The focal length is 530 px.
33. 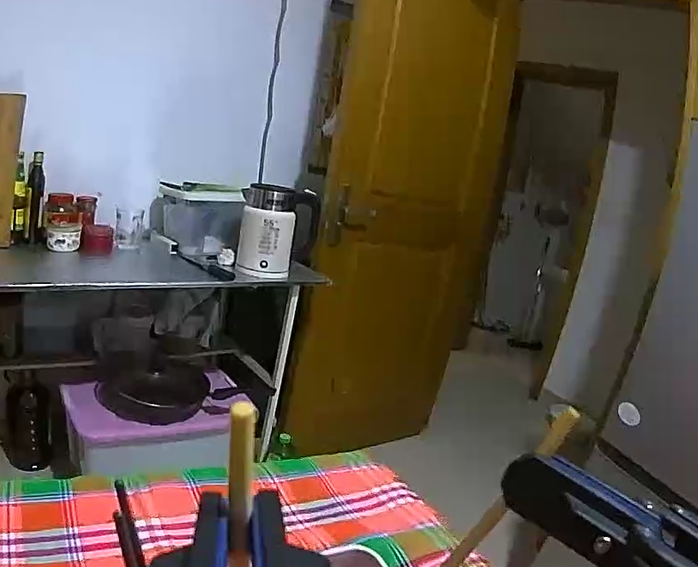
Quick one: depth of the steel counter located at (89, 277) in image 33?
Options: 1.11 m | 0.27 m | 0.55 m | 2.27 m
1.11 m
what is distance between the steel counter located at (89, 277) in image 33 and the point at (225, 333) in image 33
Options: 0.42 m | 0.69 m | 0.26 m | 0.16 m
0.69 m
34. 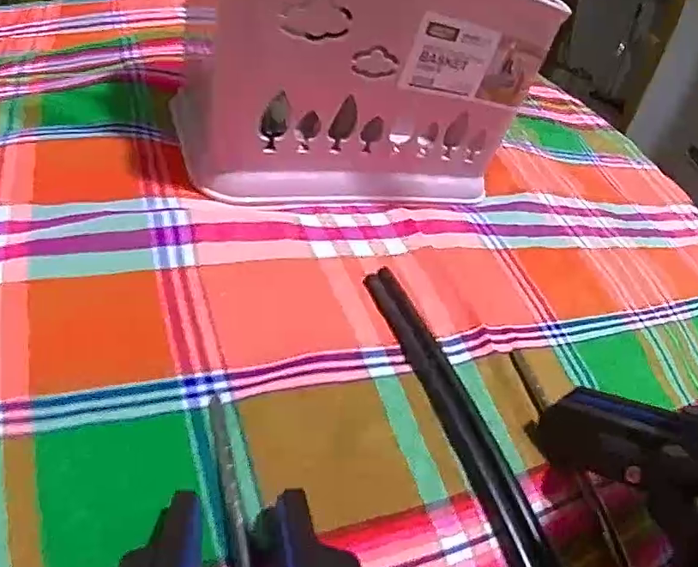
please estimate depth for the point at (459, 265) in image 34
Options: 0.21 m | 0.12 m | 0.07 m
0.21 m
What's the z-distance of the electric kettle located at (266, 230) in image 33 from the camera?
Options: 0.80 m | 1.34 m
1.34 m
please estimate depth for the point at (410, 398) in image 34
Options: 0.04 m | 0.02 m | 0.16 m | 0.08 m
0.16 m
